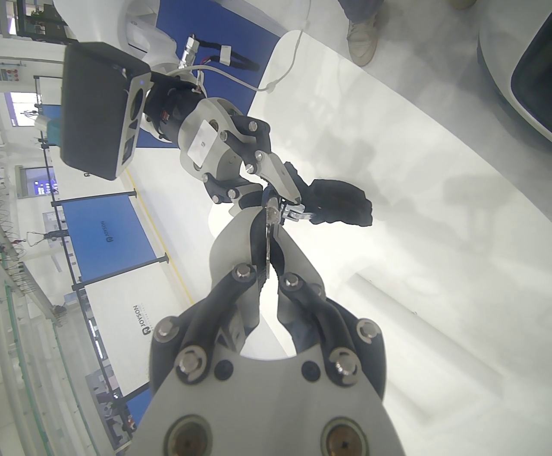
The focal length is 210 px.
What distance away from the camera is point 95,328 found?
2.46 m

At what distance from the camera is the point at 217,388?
0.173 feet

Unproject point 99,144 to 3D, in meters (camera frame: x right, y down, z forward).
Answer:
(-0.092, -0.045, 0.108)

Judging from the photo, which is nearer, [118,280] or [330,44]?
[330,44]

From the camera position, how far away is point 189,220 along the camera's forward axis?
93.02 inches

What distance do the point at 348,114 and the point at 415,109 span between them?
96 millimetres

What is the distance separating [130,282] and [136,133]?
3.47 metres

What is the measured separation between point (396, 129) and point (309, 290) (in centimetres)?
30.4

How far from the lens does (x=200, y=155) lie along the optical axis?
7.50 inches

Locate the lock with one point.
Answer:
(273, 212)

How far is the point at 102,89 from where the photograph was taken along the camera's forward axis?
9.1cm

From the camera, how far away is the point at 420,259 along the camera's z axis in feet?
0.98

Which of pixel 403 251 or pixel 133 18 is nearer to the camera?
pixel 133 18

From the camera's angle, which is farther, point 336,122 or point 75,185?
point 75,185

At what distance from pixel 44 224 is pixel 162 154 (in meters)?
3.43

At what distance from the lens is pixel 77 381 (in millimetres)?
3215

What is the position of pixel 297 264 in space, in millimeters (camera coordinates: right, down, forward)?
(15, 18, 103)

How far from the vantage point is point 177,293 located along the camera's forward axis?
3127 millimetres
